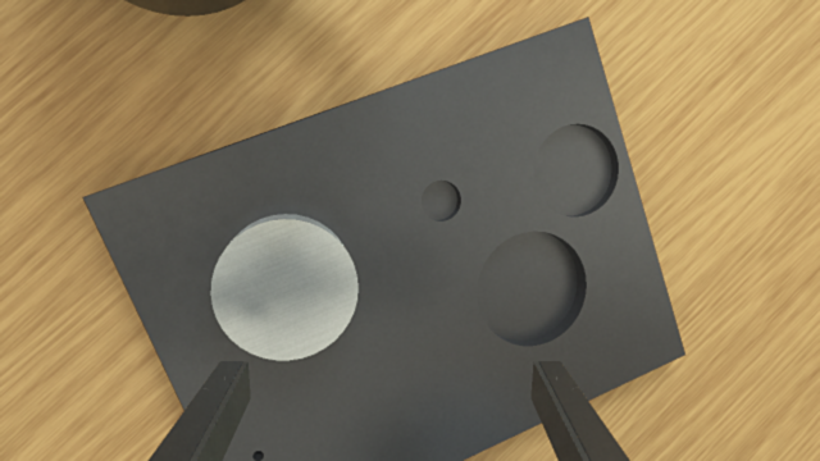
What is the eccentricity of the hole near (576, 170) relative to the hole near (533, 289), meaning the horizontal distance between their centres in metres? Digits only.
0.049
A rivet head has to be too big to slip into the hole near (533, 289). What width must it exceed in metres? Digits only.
0.045
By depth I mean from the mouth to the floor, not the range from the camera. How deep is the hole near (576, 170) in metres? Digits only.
0.005
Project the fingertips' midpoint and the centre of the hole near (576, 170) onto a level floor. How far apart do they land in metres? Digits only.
0.098
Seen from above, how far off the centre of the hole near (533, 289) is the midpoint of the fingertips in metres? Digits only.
0.067
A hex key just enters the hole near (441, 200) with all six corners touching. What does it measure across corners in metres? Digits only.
0.015
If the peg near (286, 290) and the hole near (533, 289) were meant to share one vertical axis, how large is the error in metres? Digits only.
0.093
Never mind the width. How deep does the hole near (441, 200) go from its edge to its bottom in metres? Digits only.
0.005
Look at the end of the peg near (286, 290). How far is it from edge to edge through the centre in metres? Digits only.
0.046
